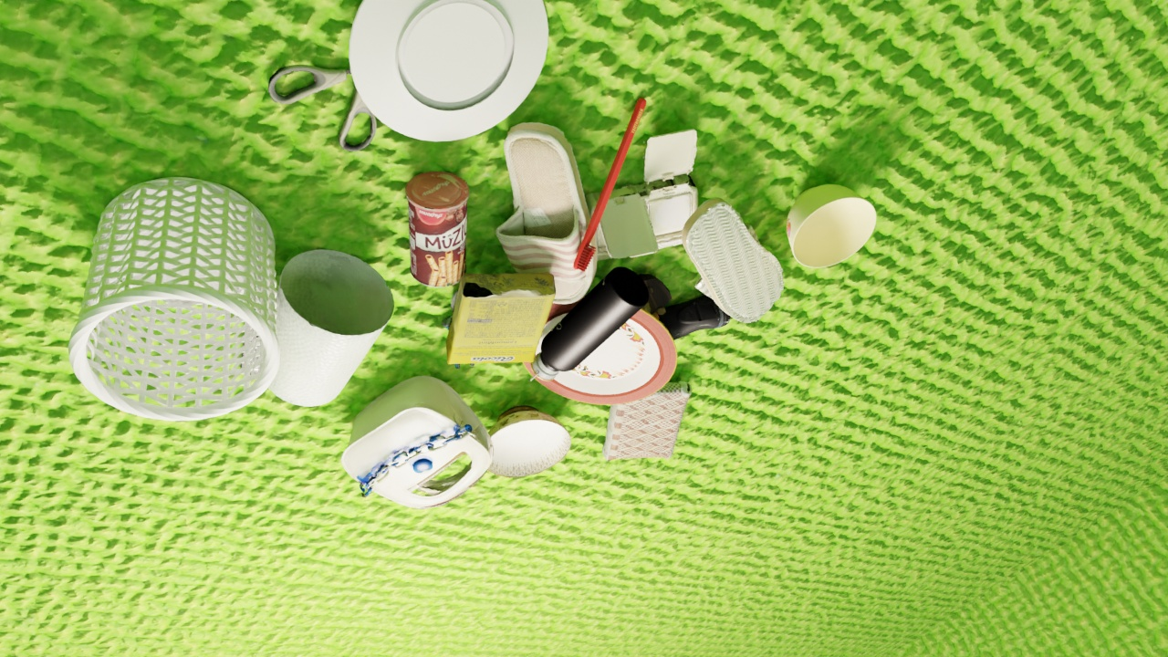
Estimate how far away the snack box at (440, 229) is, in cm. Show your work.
Edge pixels: (437, 171), (437, 286)
Physical size parallel to the image plane ≈ 13.5 cm
Size in the image = 286 - 171 = 115 px
Focal length ≈ 840 px
Depth = focal length · physical size / size in the image = 840 · 13.5 / 115 = 98.6 cm
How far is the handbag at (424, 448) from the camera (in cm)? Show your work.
Edge pixels: (366, 494), (467, 404)
Physical size parallel to the image plane ≈ 19.8 cm
Size in the image = √((467 - 366)² + (494 - 404)²) = 135 px
Depth = focal length · physical size / size in the image = 840 · 19.8 / 135 = 123.2 cm
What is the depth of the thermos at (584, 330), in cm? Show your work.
Edge pixels: (535, 373), (642, 277)
Physical size parallel to the image plane ≈ 19.3 cm
Size in the image = √((642 - 535)² + (373 - 277)²) = 144 px
Depth = focal length · physical size / size in the image = 840 · 19.3 / 144 = 112.6 cm
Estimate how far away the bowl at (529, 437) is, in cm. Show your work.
Edge pixels: (489, 441), (571, 441)
Physical size parallel to the image plane ≈ 12.8 cm
Size in the image = 571 - 489 = 82 px
Depth = focal length · physical size / size in the image = 840 · 12.8 / 82 = 131.1 cm
